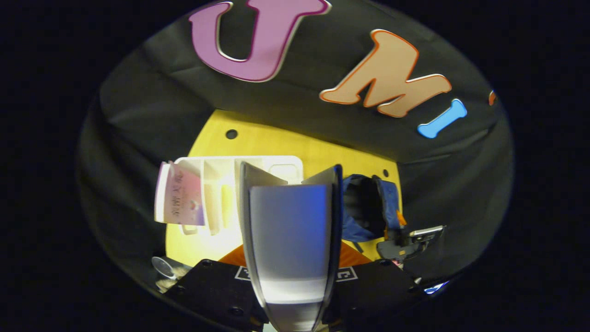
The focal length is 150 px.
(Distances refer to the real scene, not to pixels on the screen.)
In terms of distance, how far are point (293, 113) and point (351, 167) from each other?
42.6 cm

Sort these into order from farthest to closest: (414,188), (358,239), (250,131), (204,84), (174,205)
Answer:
1. (414,188)
2. (250,131)
3. (358,239)
4. (204,84)
5. (174,205)

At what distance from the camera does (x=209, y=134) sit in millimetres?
549

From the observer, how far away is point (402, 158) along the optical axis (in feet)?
2.416

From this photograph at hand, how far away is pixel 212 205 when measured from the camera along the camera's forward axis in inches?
15.47

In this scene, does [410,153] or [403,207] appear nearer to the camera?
[410,153]

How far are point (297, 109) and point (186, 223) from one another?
0.500 meters

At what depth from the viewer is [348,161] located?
0.713 meters

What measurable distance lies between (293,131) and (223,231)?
56.7 centimetres

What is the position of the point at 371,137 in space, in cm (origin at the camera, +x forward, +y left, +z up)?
(55.9, -32.8, 15.5)

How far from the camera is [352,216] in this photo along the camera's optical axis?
0.552 metres

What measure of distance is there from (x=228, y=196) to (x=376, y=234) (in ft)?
1.973

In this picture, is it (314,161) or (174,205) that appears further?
(314,161)

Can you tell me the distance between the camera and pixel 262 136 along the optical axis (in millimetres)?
623

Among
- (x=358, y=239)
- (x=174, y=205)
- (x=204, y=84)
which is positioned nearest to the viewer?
(x=174, y=205)

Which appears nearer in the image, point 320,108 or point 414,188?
point 320,108

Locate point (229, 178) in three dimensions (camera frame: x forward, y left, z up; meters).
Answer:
(0.472, 0.226, -0.036)

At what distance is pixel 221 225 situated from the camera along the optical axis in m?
0.424

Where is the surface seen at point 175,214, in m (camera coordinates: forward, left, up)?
(0.245, 0.278, -0.121)

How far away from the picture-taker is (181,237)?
1.150 ft

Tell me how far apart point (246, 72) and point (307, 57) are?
0.142 metres

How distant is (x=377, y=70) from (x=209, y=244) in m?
0.727

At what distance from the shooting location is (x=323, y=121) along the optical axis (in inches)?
19.59
